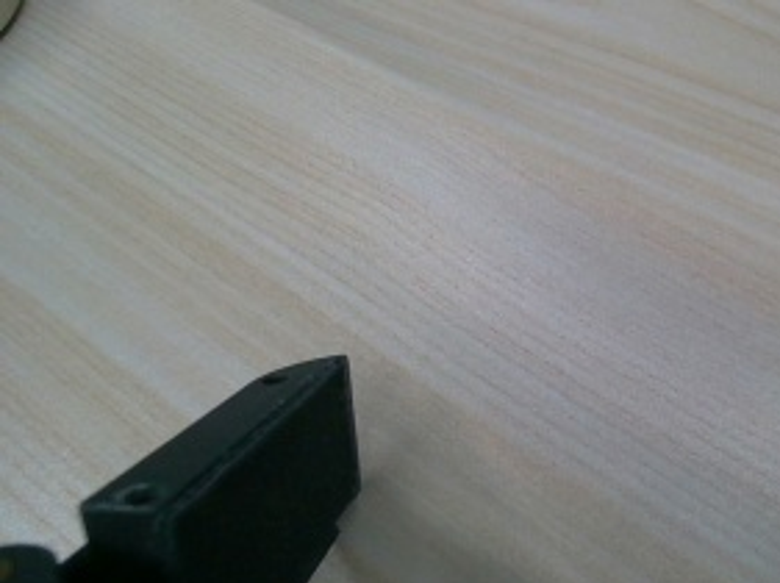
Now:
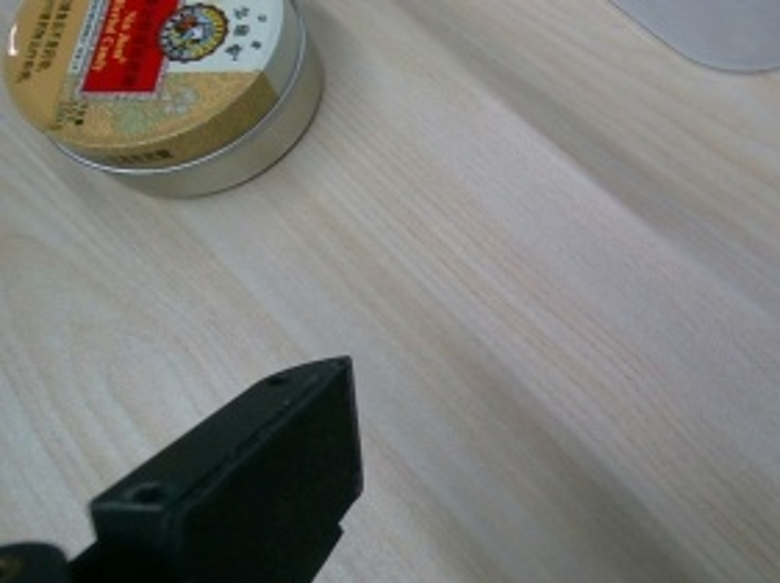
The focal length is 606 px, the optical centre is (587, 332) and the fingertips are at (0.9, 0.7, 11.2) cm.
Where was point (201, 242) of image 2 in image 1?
out of view
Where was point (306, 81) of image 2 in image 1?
out of view
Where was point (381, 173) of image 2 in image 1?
[90, 68]
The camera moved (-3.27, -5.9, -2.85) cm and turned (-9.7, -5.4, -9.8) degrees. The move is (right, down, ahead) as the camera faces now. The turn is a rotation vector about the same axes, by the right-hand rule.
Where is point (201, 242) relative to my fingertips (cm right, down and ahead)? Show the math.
Same point in image 1: out of view, so can't triangulate
Estimated depth ~ 15.9 cm
Right of the camera = (x - centre x) * depth / focal length = (201 - 587) * 15.9 / 606 = -10.1 cm
Down from the camera = (y - centre y) * depth / focal length = (242 - 332) * 15.9 / 606 = -2.4 cm
From the fingertips = (right, down, depth) - fingertips = (-10.1, -2.4, 15.9) - (0.9, 0.7, 11.2) = (-11.0, -3.1, 4.7) cm
Between the fingers? no
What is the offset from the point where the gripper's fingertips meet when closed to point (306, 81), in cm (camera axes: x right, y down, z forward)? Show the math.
Same point in image 1: out of view, so can't triangulate
Estimated depth ~ 16.2 cm
Right of the camera = (x - centre x) * depth / focal length = (306 - 587) * 16.2 / 606 = -7.5 cm
Down from the camera = (y - centre y) * depth / focal length = (81 - 332) * 16.2 / 606 = -6.7 cm
From the fingertips = (right, down, depth) - fingertips = (-7.5, -6.7, 16.2) - (0.9, 0.7, 11.2) = (-8.4, -7.4, 5.0) cm
Between the fingers? no
